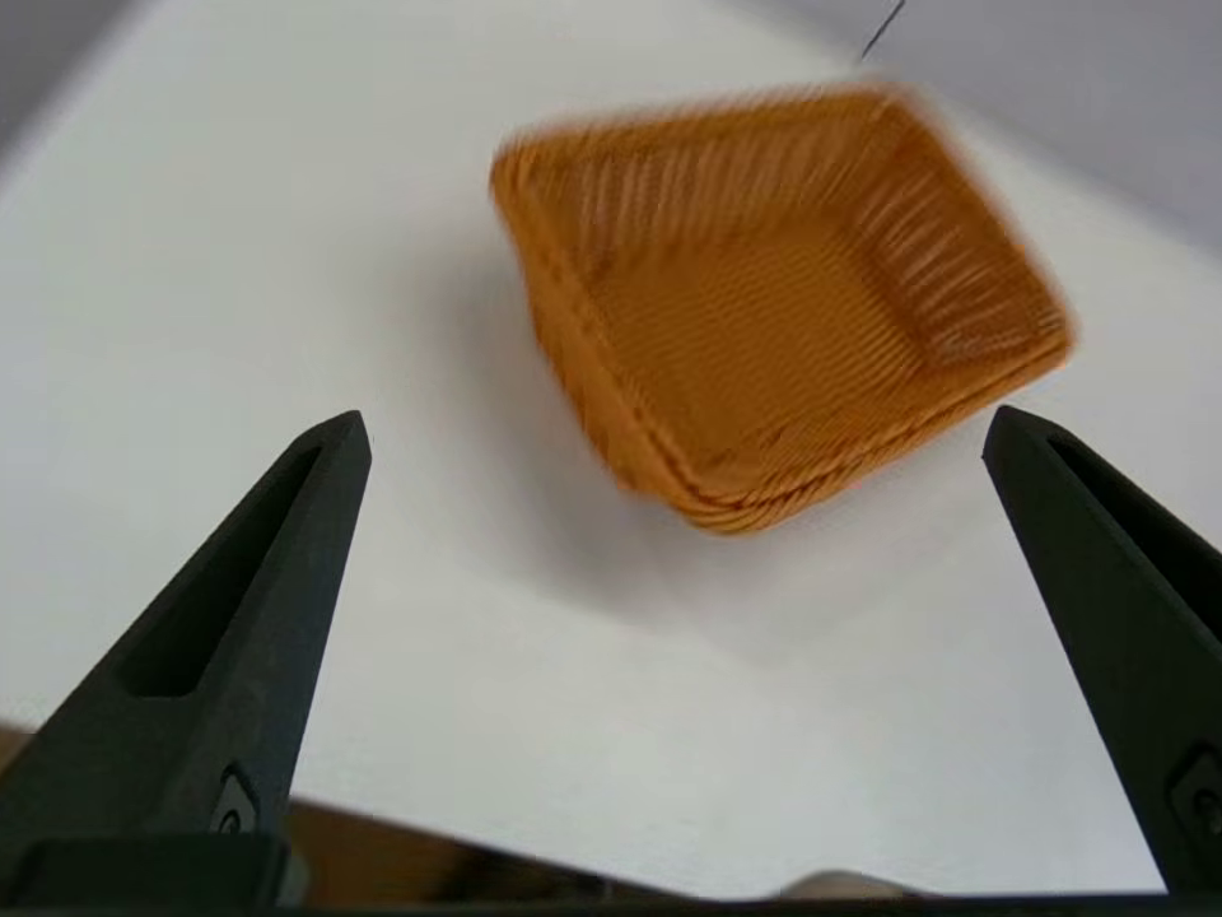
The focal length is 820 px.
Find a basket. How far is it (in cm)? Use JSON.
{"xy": [796, 307], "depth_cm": 49.2}
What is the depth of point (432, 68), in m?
0.452
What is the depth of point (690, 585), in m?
0.399
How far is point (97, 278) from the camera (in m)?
0.340
